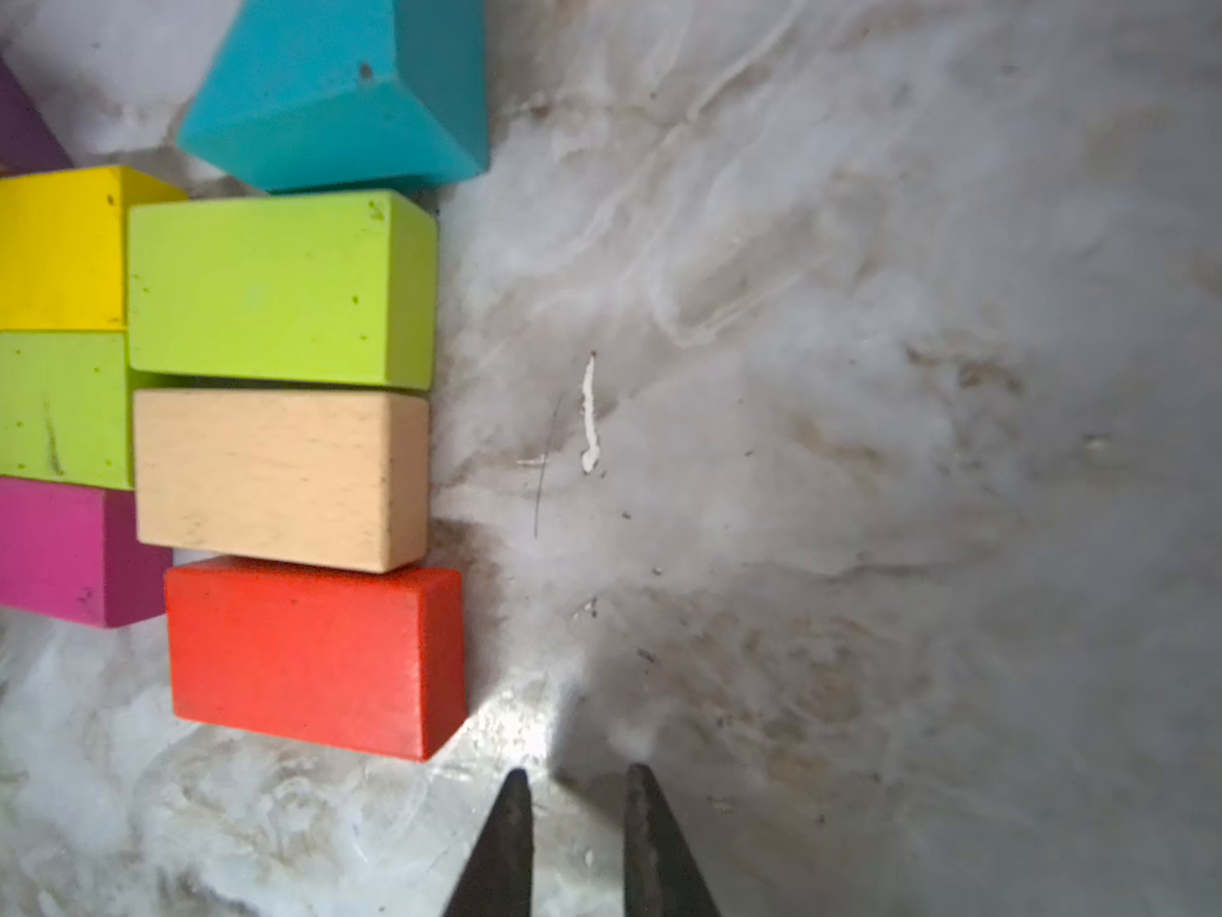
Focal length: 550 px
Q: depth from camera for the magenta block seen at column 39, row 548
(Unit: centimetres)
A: about 11.9 cm
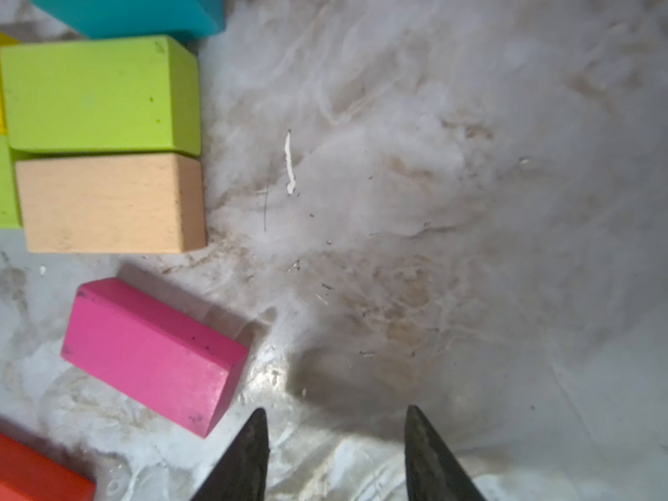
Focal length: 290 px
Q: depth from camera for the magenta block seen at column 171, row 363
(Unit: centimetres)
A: about 9.7 cm
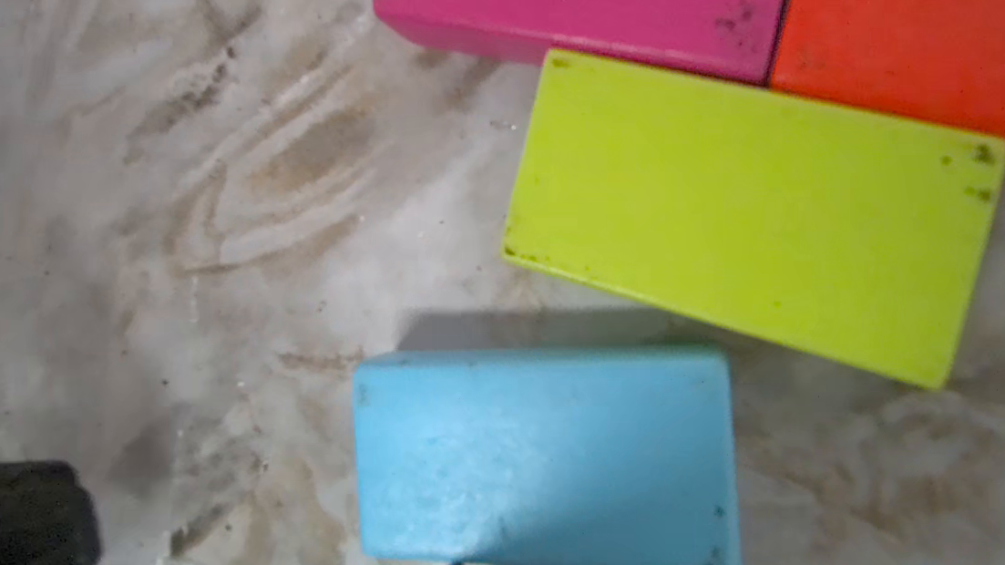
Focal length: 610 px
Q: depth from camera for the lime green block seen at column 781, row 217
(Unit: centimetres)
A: about 7.9 cm
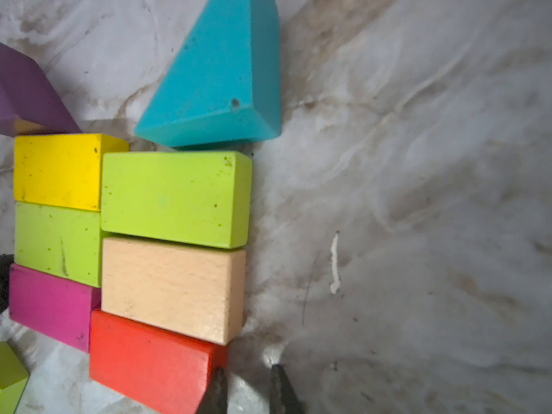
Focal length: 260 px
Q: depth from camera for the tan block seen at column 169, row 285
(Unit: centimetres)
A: about 9.6 cm
